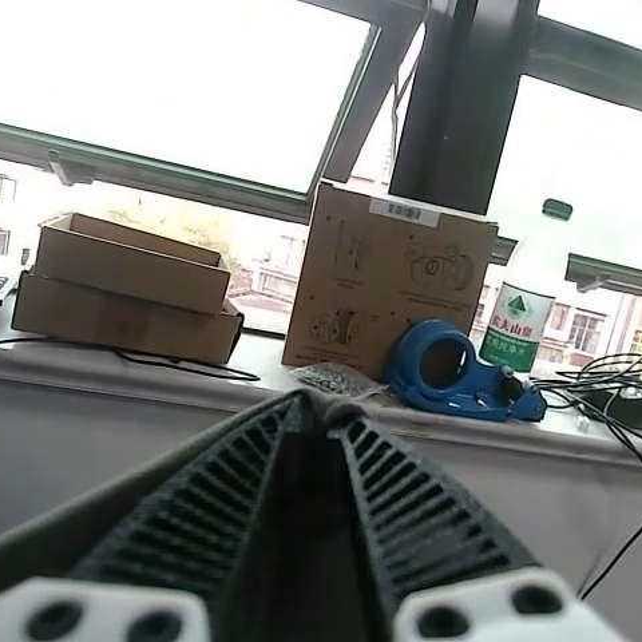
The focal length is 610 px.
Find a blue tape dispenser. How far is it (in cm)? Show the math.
Position in the image: (456, 376)
Edge pixels: (398, 340), (500, 420)
Size in the image = sqrt((500 - 398)^2 + (420 - 340)^2) = 130 px
Actual size: about 13.7 cm
Depth = focal length * actual size / size in the image = 610 * 13.7 / 130 = 64.3 cm
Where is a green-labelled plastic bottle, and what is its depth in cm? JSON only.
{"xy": [520, 313], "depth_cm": 72.7}
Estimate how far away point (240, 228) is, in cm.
100.7
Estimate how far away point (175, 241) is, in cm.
64.6
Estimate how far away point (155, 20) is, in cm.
79.0
